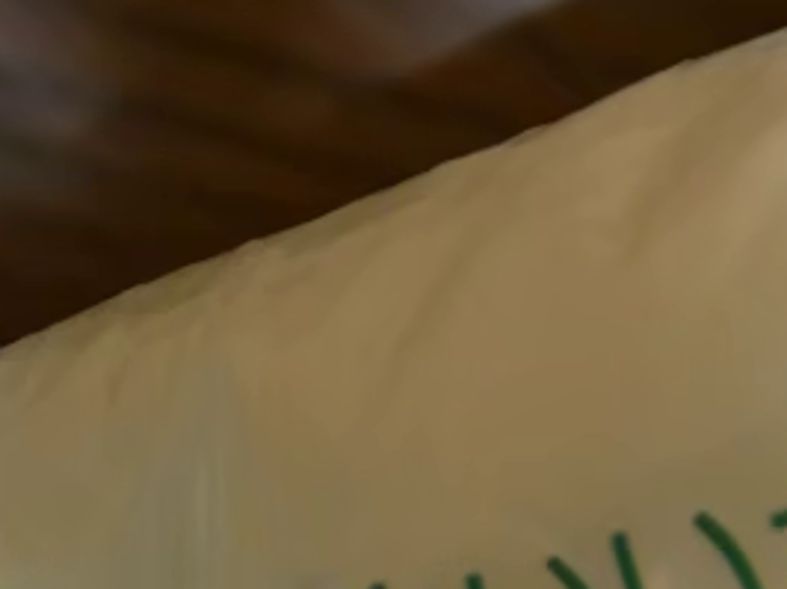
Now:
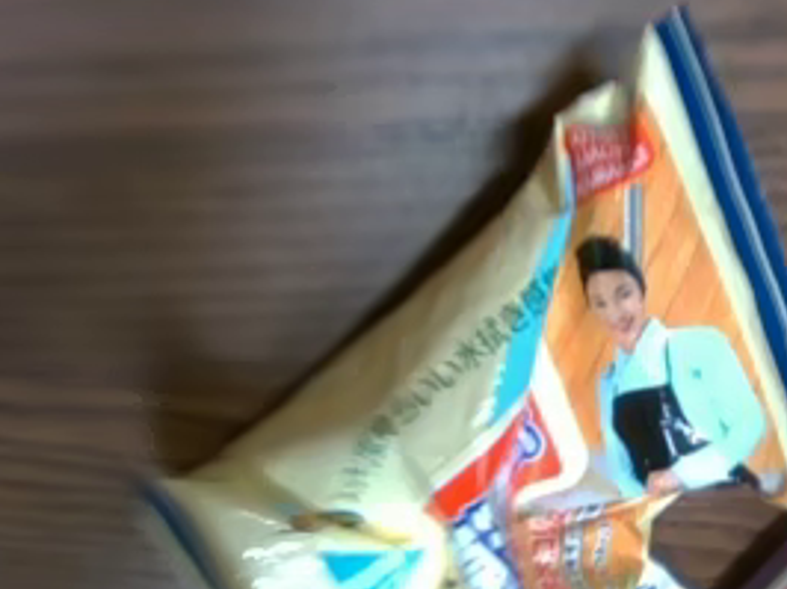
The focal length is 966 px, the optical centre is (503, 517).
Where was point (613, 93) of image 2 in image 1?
out of view
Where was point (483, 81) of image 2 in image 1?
out of view
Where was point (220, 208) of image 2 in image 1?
out of view
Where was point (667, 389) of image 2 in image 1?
moved
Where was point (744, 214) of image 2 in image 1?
out of view
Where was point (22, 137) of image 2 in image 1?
out of view
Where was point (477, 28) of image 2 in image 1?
out of view
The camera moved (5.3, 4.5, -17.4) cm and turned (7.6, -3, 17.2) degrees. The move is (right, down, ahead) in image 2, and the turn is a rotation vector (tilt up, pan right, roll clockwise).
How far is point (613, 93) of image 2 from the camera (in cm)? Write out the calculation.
Same point in image 1: out of view, so can't triangulate
Estimated depth: about 22.4 cm
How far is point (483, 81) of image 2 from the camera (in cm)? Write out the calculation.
Same point in image 1: out of view, so can't triangulate
Estimated depth: about 25.6 cm
